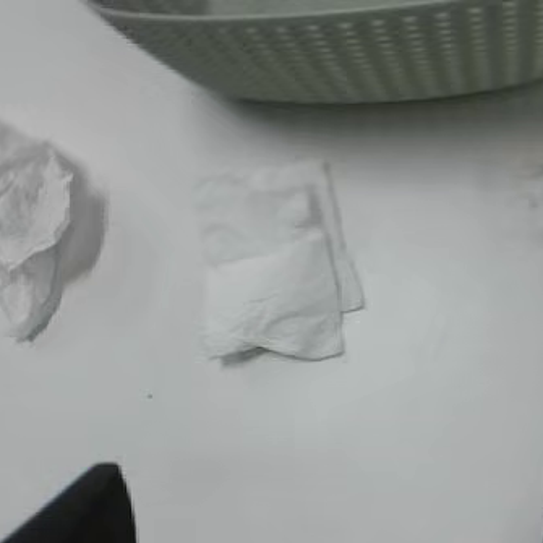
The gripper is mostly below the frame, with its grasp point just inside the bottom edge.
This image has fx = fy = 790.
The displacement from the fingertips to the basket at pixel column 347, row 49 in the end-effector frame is 0.2 inches right, 2.2 inches up and 8.1 inches forward.
